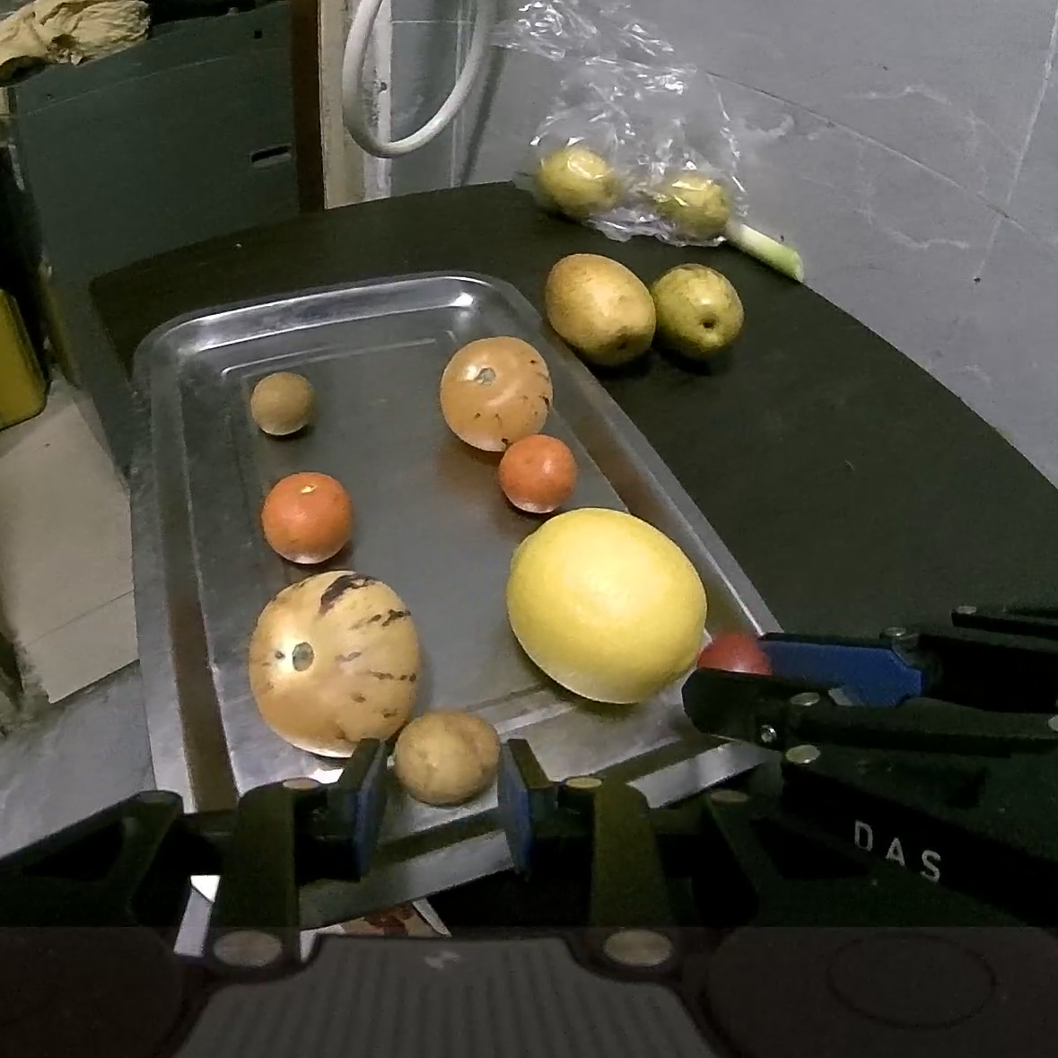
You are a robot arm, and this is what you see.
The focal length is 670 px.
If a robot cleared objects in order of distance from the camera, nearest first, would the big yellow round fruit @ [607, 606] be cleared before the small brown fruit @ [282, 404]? yes
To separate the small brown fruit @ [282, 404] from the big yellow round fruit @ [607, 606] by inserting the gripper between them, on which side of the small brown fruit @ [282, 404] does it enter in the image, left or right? right
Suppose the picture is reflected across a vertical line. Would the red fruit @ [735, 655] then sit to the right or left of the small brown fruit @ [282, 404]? left
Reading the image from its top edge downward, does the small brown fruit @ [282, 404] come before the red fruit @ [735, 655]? yes
